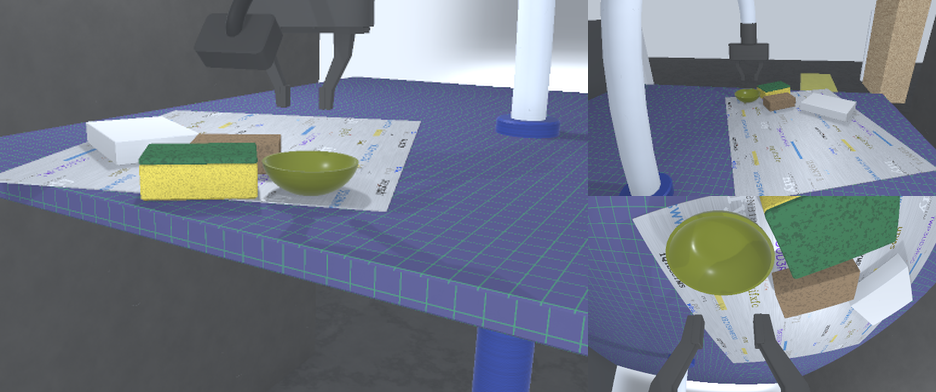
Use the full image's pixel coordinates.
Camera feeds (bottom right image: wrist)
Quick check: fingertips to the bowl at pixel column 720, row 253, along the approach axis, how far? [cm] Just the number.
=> 7.7
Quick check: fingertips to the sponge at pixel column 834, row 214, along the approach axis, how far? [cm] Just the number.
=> 4.0
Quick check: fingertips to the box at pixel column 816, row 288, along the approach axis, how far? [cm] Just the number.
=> 4.6
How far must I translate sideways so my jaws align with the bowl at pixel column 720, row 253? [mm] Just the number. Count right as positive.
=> -10
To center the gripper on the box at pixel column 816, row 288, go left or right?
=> right
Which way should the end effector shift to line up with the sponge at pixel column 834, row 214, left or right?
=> right
